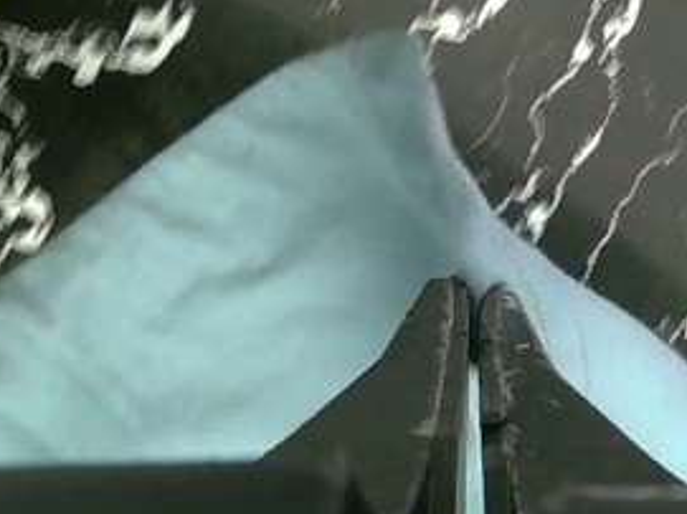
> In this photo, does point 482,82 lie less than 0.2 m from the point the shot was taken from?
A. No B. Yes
A
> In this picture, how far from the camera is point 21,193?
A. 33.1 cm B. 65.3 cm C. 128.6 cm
A
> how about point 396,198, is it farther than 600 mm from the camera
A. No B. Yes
A
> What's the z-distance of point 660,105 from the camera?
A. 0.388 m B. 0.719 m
A
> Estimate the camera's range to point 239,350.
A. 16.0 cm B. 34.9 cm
B
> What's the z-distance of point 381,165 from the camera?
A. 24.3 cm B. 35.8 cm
B
